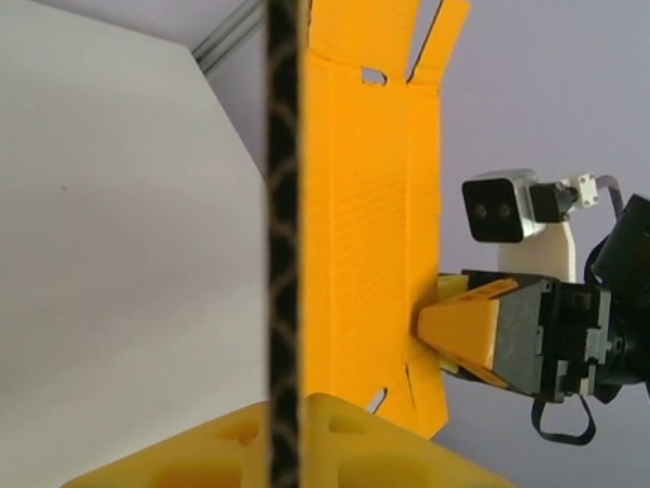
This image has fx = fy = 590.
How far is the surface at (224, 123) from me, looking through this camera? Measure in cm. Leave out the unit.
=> 81.8
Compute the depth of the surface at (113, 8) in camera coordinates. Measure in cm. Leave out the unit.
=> 69.3
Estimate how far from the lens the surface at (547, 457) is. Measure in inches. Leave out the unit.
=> 30.9
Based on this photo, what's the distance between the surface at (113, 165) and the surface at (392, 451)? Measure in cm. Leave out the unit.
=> 54.6
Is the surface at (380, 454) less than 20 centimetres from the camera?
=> yep
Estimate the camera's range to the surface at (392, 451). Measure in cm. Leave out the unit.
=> 8.0
